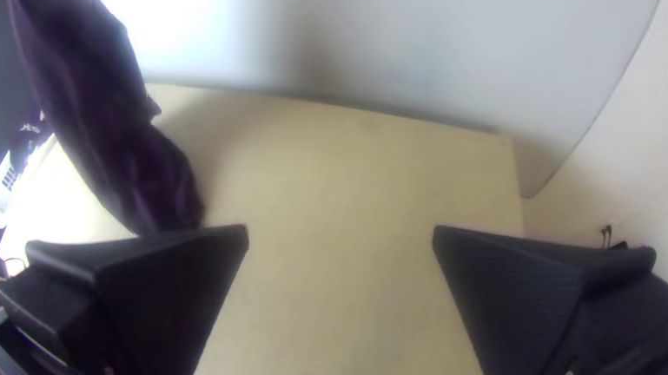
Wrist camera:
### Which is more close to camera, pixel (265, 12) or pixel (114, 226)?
pixel (114, 226)

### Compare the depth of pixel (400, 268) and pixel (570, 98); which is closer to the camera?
pixel (400, 268)

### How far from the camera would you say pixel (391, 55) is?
602 millimeters

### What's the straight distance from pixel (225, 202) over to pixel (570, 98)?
805 millimeters

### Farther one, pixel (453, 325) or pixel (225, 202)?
pixel (225, 202)

